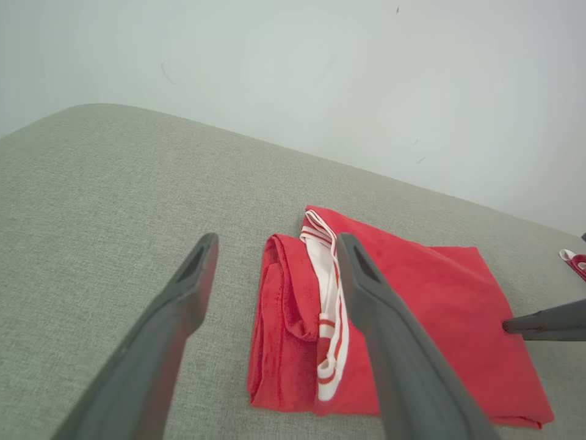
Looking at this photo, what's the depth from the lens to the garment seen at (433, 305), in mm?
Approx. 258 millimeters.

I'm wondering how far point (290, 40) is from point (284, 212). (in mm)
Approx. 395 millimeters.

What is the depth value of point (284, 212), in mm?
Approx. 304 millimeters.

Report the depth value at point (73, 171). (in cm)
Approx. 26.8 centimeters.

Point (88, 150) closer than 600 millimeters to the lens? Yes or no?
Yes.

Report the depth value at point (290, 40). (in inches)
Approx. 21.0 inches.

